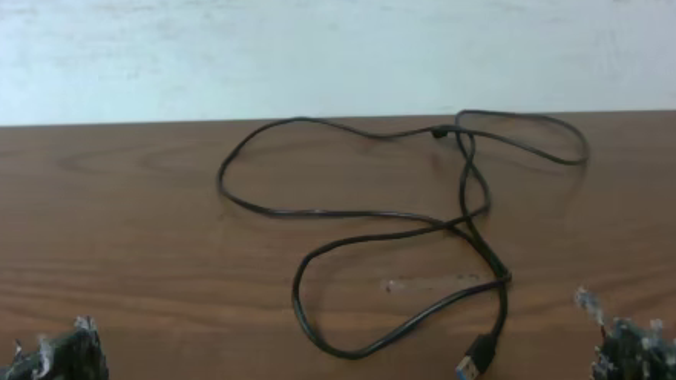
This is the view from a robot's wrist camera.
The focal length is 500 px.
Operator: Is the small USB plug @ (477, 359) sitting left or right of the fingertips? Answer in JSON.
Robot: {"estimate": "right"}
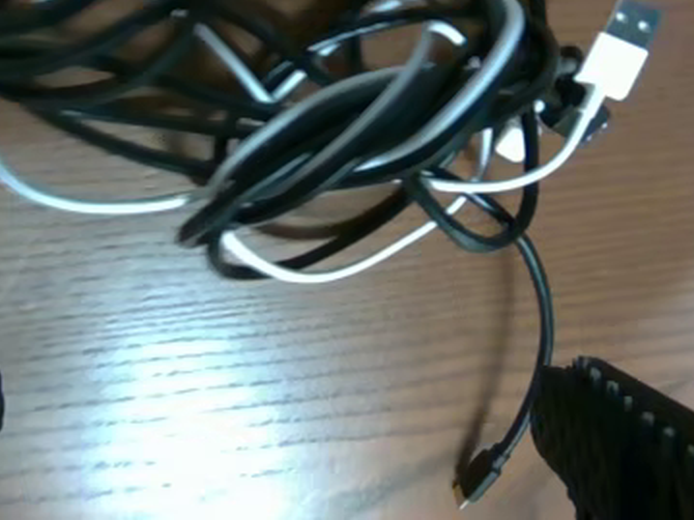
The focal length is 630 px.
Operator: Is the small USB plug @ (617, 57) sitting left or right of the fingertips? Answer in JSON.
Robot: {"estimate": "right"}
